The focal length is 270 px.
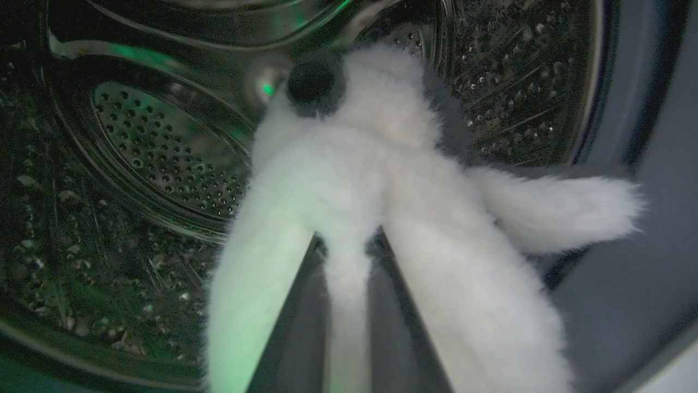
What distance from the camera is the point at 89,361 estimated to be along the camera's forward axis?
13.0 cm

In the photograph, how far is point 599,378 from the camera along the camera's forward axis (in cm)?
12.4

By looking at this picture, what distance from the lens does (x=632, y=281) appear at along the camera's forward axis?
0.401ft

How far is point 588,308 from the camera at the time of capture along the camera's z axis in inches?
5.38

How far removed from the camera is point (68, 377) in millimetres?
117

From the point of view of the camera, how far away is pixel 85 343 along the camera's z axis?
5.27 inches

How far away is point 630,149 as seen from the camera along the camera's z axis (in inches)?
4.74

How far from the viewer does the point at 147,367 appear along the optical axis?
15.1 centimetres

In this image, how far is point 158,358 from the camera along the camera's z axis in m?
0.16
